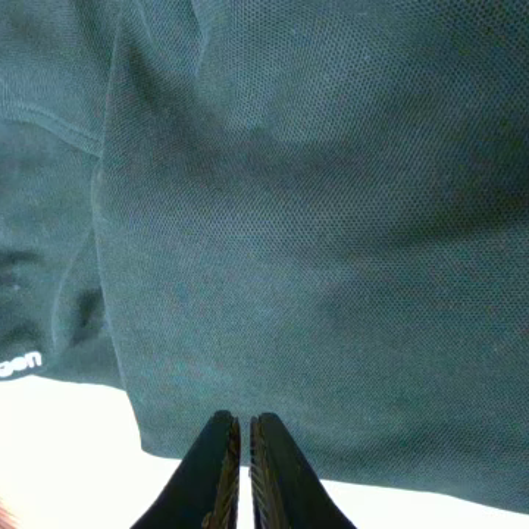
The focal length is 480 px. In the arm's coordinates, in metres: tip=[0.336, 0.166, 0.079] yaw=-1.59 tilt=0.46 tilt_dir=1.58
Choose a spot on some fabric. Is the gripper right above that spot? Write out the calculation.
Fabric: at (316, 212)
Spot straight below the gripper: (332, 302)
Gap right in the image ~ -0.008 m
Gap up in the image ~ 0.027 m
Image right, in the arm's axes = (cos(yaw), sin(yaw)) = (cos(-1.59), sin(-1.59)) = (-0.019, -1.000)
Image up, in the arm's axes = (-sin(yaw), cos(yaw)) = (1.000, -0.019)
Move = gap right * image right + gap up * image up = -0.008 * (-0.019, -1.000) + 0.027 * (1.000, -0.019) = (0.027, 0.007) m
Target = tip + move = (0.336, 0.166) + (0.027, 0.007) = (0.363, 0.173) m
Length of the move = sqrt(0.027**2 + 0.007**2) = 0.028 m
Lined up (within 0.02 m)? 0.028 >= 0.02, so no
